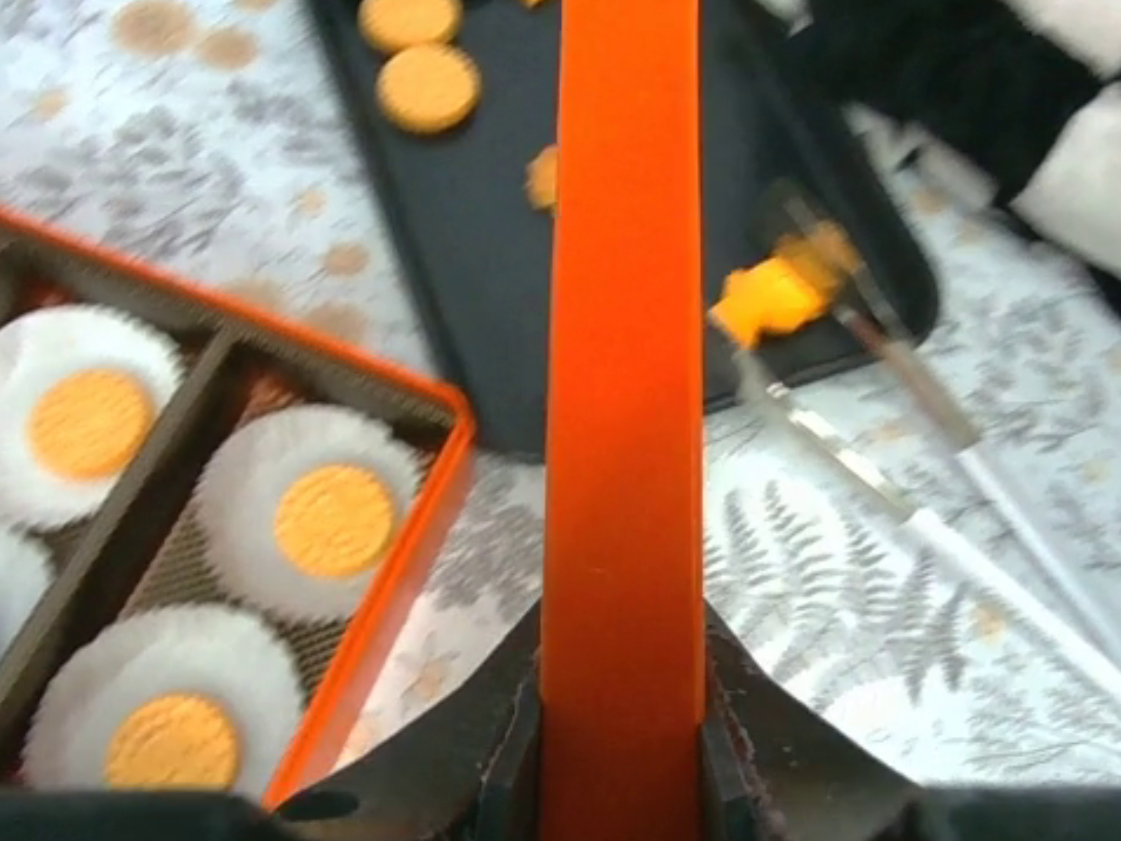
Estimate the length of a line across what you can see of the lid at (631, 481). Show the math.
Physical size ≈ 1.7 cm
Edges: (546, 481), (701, 481)
Size in pixels = 701 - 546 = 155 px
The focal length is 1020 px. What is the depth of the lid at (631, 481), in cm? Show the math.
Depth = focal length × physical size / size in pixels = 1020 × 1.7 / 155 = 11.2 cm
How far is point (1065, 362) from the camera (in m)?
0.501
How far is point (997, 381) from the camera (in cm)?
49.2
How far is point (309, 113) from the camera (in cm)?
50.7
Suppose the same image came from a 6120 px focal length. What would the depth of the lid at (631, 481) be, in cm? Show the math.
Depth = focal length × physical size / size in pixels = 6120 × 1.7 / 155 = 67.1 cm
